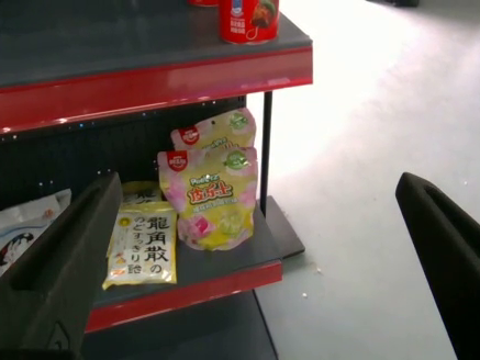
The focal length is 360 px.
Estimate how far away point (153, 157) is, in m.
0.824
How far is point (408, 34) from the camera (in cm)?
283.2
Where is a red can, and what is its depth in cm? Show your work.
Position in the image: (247, 17)
Opposite edges: (219, 21), (277, 21)
Size in the image = 277 - 219 = 58 px
True size ~ 6.2 cm
Depth = focal length * true size / size in the image = 360 * 6.2 / 58 = 38.5 cm
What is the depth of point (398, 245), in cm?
148.0
